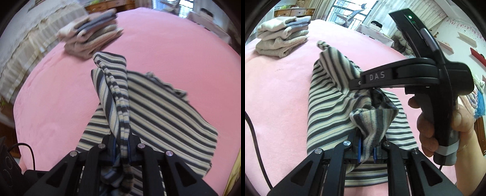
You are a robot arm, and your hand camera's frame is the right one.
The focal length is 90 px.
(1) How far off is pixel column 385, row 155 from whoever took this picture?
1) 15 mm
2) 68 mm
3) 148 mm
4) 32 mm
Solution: 2
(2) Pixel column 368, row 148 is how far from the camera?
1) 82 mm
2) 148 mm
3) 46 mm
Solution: 1
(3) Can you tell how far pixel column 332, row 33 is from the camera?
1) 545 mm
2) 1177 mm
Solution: 1
